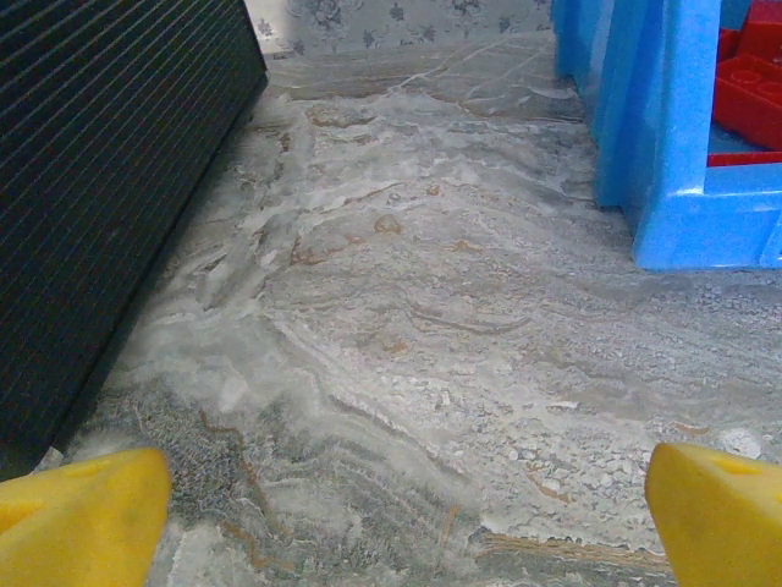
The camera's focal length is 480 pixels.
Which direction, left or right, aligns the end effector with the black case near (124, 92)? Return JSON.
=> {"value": "left"}
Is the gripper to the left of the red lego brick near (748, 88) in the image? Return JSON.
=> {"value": true}
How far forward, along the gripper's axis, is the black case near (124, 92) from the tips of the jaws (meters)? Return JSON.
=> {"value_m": 0.145}
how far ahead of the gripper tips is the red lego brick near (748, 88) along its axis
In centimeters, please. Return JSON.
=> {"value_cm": 19.1}
